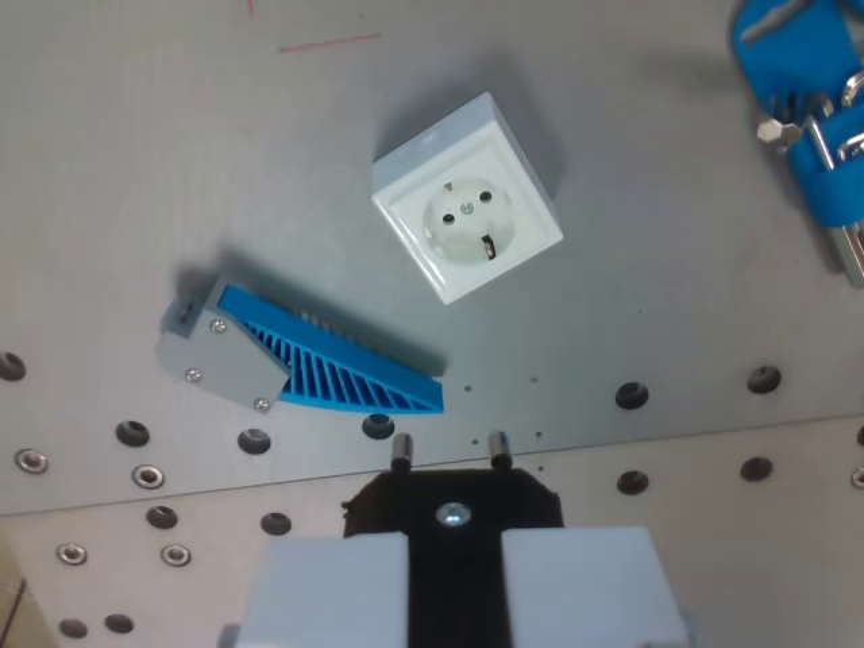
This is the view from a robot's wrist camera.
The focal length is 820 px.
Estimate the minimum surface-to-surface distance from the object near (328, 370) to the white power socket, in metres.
0.06
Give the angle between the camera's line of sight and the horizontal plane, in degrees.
62
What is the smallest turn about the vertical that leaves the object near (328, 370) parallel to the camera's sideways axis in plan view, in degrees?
31
